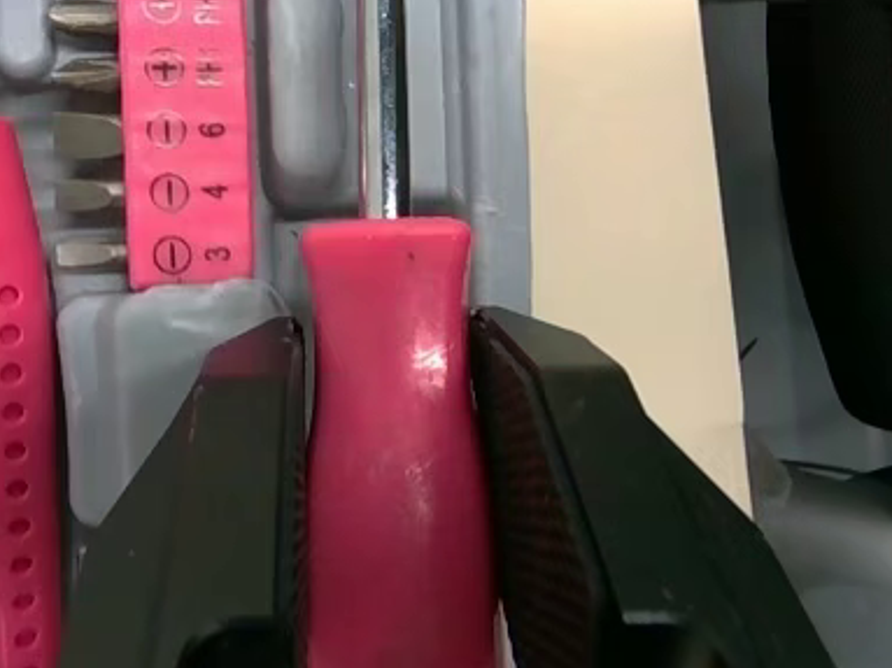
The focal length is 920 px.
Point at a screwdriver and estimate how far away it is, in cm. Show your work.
Pixel: (401, 599)
Opposite edges: (306, 261), (466, 260)
Size in the image = sqrt((466 - 306)**2 + (261 - 260)**2) = 160 px
Physical size ~ 1.6 cm
Distance from the camera = focal length * physical size / size in the image = 920 * 1.6 / 160 = 9.2 cm
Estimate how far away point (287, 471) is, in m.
0.07
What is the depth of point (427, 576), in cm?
8.5
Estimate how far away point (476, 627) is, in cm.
8.5
